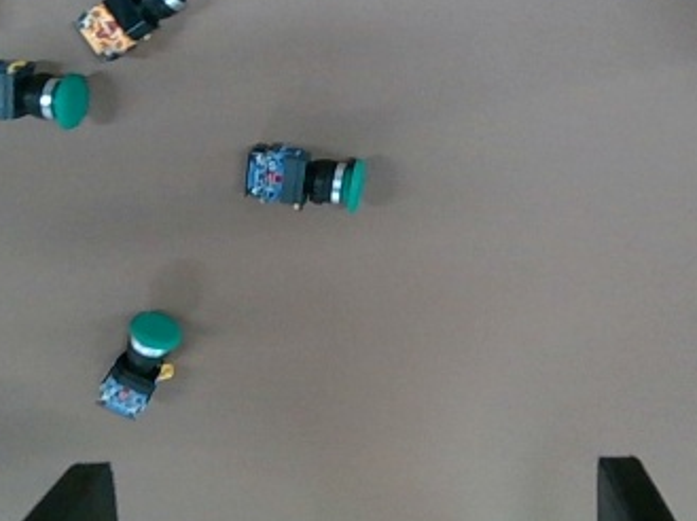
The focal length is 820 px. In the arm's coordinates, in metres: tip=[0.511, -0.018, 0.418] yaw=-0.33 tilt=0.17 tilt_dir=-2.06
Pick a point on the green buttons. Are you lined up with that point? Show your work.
Green buttons: pixel (299, 181)
Where the gripper would land: (406, 87)
Offset right in the picture ≈ -0.073 m
Offset up in the picture ≈ -0.059 m
Picture right, in the arm's axes = (cos(yaw), sin(yaw)) = (cos(-0.33), sin(-0.33)) = (0.946, -0.324)
Picture up, in the arm's axes = (-sin(yaw), cos(yaw)) = (0.324, 0.946)
Move = offset right * picture right + offset up * picture up = -0.073 * (0.946, -0.324) + (-0.059) * (0.324, 0.946) = (-0.088, -0.032) m
Goal = tip + move = (0.511, -0.018) + (-0.088, -0.032) = (0.423, -0.050) m
Distance to move = sqrt((-0.088)^2 + (-0.032)^2) = 0.094 m
Lined up (within 0.02 m)? 0.094 >= 0.02, so no
